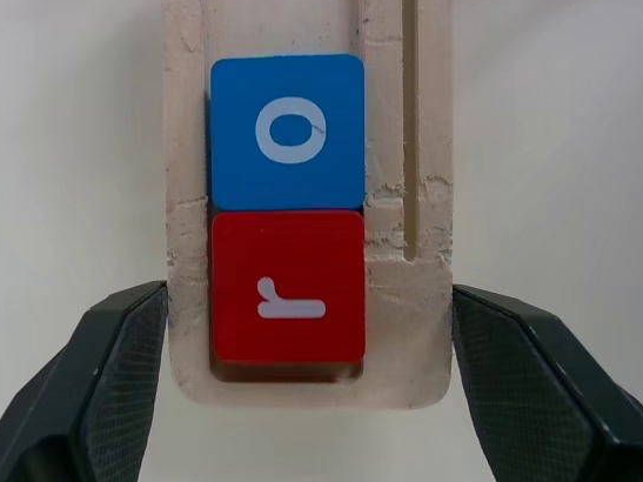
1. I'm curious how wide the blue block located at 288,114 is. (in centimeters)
Something like 3.1 centimeters.
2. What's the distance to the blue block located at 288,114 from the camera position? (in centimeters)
I'd say 9.2 centimeters.
